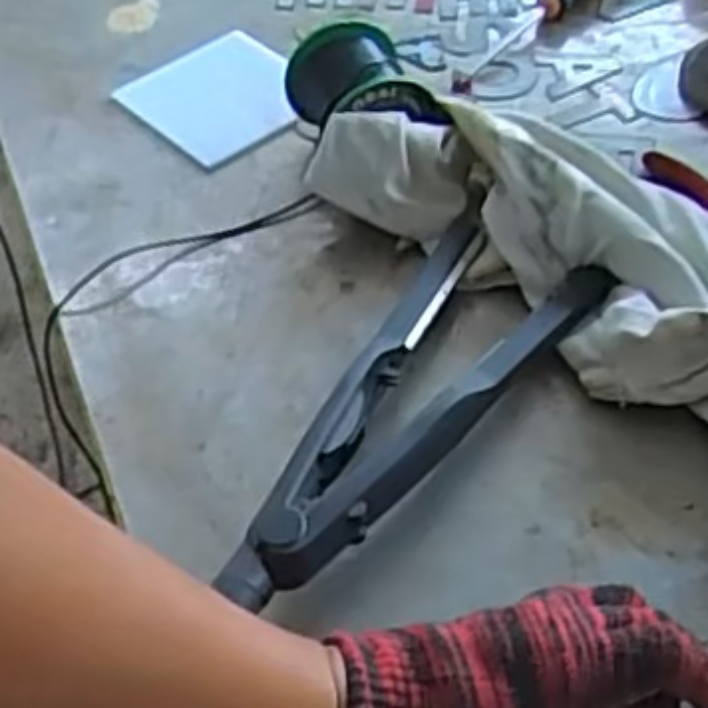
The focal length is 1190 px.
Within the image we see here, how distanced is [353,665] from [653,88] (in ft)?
1.539

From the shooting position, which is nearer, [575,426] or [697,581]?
[697,581]

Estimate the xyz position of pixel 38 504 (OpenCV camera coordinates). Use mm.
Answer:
(-90, 44, 352)

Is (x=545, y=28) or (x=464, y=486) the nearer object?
(x=464, y=486)

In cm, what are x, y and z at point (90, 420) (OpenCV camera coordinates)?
(-12.7, 3.3, 59.3)

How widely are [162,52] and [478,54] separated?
0.208 meters

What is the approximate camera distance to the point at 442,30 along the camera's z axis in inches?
32.49

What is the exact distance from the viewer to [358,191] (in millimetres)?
645

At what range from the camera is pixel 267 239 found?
67.5cm

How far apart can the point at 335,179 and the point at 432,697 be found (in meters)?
0.327

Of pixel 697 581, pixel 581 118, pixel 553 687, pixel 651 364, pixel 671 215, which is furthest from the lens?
pixel 581 118

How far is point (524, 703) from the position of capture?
40.2 cm

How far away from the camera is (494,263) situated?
2.085 ft

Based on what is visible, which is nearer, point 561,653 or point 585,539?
point 561,653

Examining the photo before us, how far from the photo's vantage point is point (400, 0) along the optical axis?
2.785ft

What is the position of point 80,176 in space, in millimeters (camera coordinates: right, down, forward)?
(-161, -105, 731)

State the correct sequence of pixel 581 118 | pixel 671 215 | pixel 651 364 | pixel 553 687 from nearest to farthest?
pixel 553 687 → pixel 651 364 → pixel 671 215 → pixel 581 118

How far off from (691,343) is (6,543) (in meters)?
0.336

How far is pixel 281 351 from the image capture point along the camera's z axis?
2.020 feet

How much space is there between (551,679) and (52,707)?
16.4 centimetres

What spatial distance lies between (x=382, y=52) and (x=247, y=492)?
286mm

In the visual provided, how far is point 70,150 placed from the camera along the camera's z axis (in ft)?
2.449

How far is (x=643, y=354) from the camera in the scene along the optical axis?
557 millimetres
